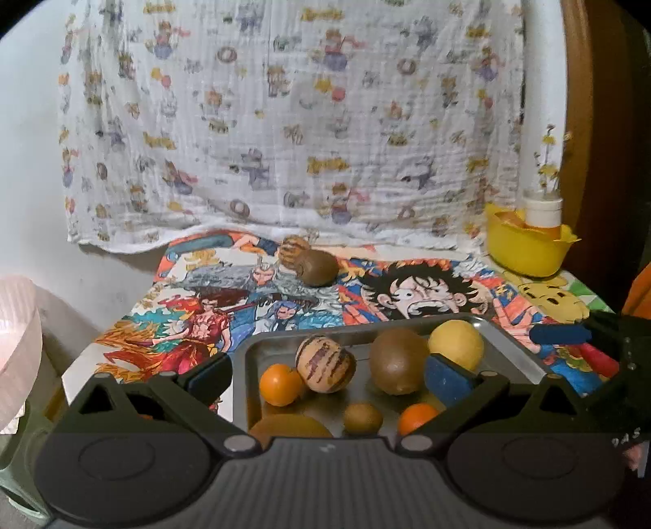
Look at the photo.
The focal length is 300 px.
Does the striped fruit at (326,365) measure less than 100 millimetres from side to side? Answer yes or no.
yes
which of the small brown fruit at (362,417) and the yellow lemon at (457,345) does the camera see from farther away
yellow lemon
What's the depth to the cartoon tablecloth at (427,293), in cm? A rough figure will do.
41
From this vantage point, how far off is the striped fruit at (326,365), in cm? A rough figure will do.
23
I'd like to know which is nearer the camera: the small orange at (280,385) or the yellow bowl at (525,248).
small orange
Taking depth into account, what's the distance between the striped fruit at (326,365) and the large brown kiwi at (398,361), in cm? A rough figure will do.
6
